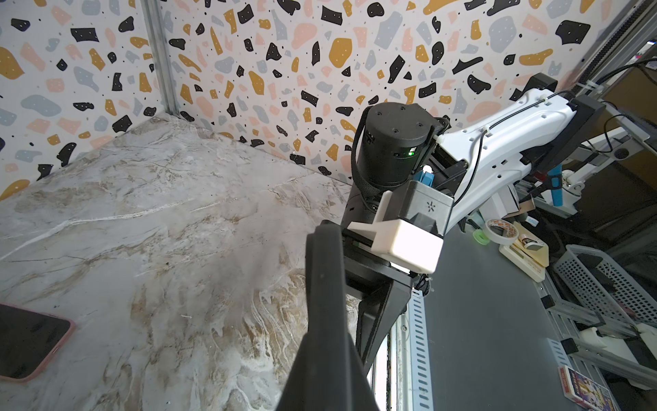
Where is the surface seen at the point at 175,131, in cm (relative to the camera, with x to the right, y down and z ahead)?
(-43.7, -23.5, 67.7)

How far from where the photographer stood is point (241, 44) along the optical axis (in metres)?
0.622

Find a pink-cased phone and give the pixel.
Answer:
(31, 341)

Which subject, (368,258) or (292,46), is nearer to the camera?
(368,258)

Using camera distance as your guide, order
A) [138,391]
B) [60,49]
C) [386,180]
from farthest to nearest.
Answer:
[60,49] → [138,391] → [386,180]

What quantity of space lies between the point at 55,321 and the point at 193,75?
64.8 centimetres

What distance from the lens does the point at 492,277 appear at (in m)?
0.649

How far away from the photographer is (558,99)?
0.313 metres

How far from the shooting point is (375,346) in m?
0.181

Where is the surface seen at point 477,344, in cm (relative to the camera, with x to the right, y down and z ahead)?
(33.8, 26.0, 50.5)

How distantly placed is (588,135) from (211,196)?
683mm

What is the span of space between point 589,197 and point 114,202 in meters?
1.805

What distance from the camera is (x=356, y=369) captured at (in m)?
0.069

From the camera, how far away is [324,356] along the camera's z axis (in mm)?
59

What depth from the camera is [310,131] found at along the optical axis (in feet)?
2.413

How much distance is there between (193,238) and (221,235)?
0.053 metres

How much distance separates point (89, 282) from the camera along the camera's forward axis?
0.382 metres

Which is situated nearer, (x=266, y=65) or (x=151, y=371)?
(x=151, y=371)
